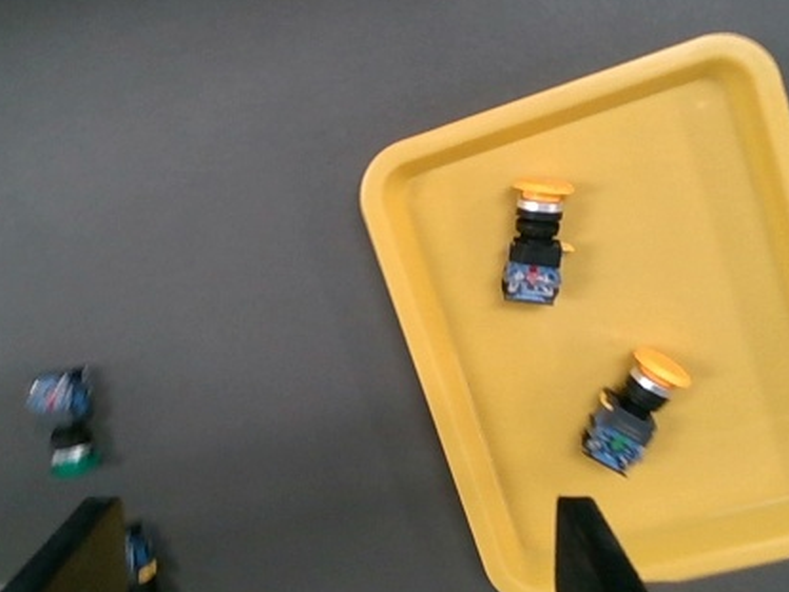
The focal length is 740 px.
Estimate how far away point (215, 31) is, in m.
0.513
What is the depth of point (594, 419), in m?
0.495
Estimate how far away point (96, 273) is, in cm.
55.9
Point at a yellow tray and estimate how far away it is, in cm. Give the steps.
Pixel: (700, 261)
Opposite edges: (553, 89), (713, 571)
Span in pixels = sqrt((713 - 553)**2 + (571 - 89)**2) = 508 px
Real span ~ 33.4 cm
Depth = focal length * real span / span in pixels = 740 * 33.4 / 508 = 48.7 cm
